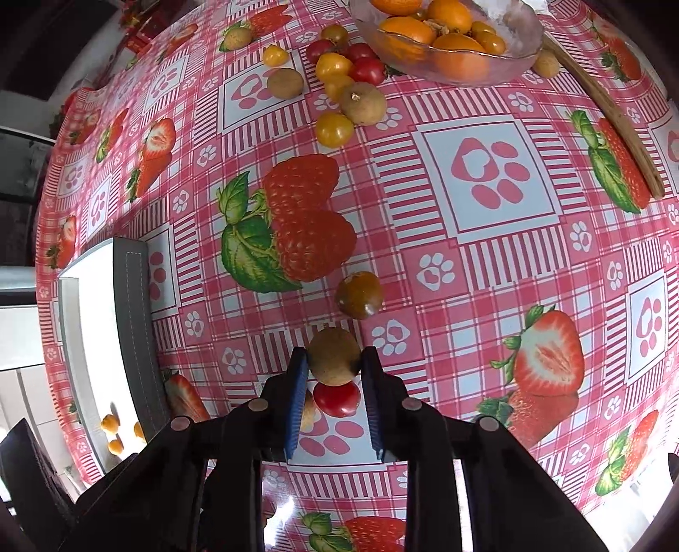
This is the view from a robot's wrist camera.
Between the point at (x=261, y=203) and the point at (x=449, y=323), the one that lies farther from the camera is the point at (x=261, y=203).
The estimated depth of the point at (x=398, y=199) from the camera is 12.6 cm.
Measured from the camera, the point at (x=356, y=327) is 13.3 cm away.
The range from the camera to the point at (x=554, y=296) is 10.3 cm.
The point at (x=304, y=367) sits 10.7 cm from the camera.
